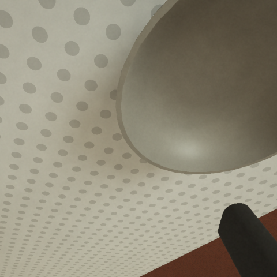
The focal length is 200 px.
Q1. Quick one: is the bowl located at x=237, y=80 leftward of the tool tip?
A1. no

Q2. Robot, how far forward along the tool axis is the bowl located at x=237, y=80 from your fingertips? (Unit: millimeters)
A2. 83

